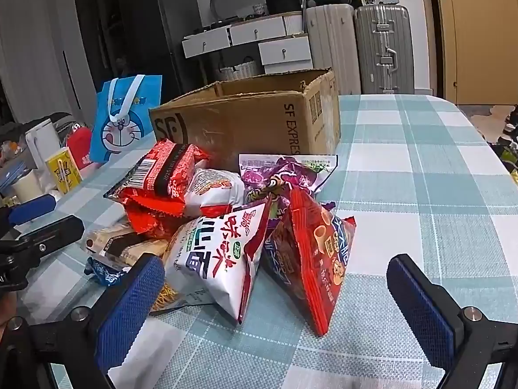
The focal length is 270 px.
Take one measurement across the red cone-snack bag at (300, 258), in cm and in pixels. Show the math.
Physical size: about 5.9 cm
Endpoints: (265, 248), (345, 272)
Size in pixels = sqrt((345 - 265)^2 + (272 - 248)^2) = 84 px
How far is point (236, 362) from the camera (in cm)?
14.4
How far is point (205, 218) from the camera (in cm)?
18.4
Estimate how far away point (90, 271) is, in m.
0.21
